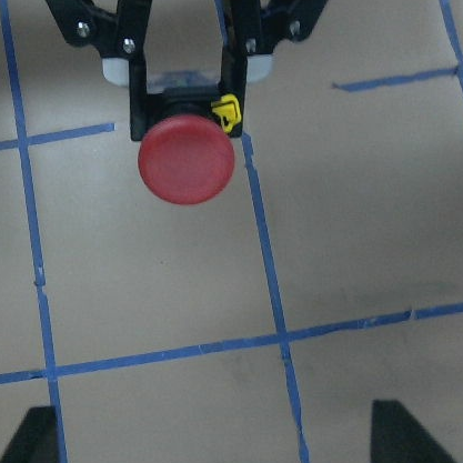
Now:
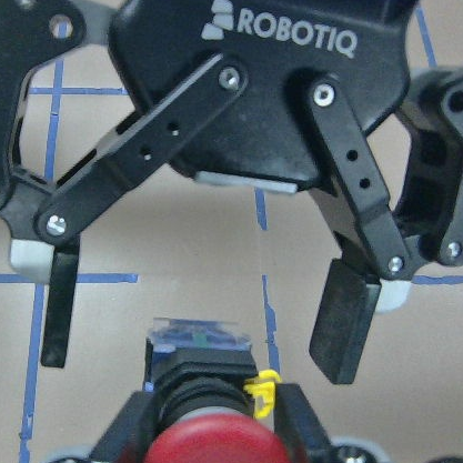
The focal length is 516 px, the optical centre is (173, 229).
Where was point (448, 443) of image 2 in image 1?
[423, 230]
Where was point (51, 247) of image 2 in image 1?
moved
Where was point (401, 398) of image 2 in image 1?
[377, 196]
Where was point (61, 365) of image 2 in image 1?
moved
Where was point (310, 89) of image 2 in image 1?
moved
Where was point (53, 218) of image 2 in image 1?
moved
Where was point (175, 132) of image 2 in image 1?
moved
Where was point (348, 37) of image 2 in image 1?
moved
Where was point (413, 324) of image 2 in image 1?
[387, 126]
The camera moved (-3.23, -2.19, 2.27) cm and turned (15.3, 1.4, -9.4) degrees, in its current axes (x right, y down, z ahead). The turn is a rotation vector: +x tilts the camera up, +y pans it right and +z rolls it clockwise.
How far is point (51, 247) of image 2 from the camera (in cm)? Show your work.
Same point in image 1: it moved, so can't triangulate
Depth ~ 14.8 cm
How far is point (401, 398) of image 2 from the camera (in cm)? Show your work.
Same point in image 1: (377, 196)
Lens distortion: small
Without the rotation = (377, 196) rotated by (-15.3, -1.4, 9.4) degrees = (359, 368)
Shift in x = 359 - 401 = -42 px
Pixels from centre = 359 - 173 = 186 px
Depth = (focal length * move right - pixels from centre * move ahead) / shift = (516 * (-3.23) - 186 * 2.27) / (-42) = (-1666.68 - 422.22) / (-42) = -2088.9 / (-42) = 49.7 cm
